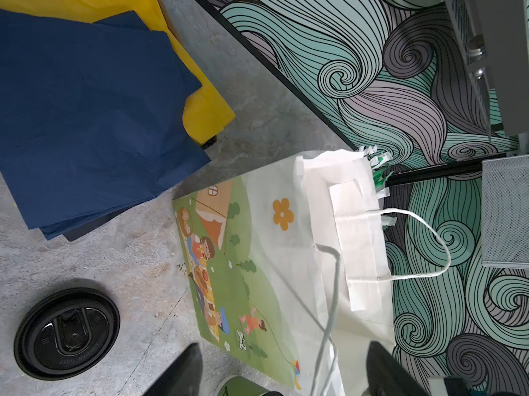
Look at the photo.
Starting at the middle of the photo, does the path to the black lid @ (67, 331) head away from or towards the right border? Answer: away from
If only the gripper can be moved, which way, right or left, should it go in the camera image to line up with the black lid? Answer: left
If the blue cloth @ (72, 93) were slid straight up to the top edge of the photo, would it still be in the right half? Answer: no
